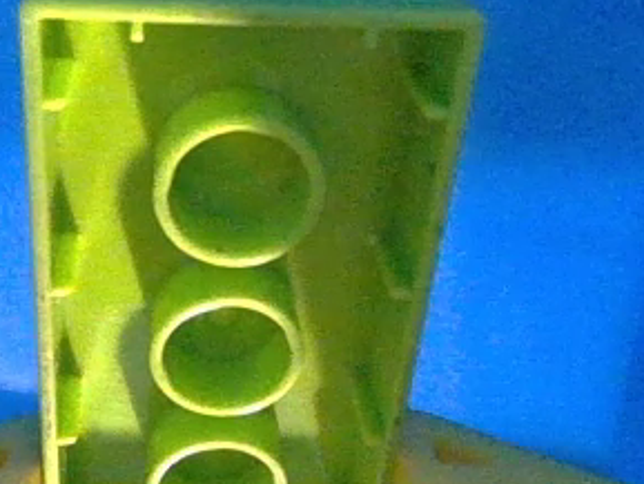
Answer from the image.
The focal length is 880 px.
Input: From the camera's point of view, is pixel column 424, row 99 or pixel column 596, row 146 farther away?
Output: pixel column 596, row 146
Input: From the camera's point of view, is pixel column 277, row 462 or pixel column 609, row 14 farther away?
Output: pixel column 609, row 14
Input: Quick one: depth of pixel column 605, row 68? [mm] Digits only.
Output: 126
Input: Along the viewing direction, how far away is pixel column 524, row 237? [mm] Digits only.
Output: 133
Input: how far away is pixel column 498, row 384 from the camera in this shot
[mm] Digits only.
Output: 139
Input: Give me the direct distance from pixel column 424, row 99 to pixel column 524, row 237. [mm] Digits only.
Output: 68
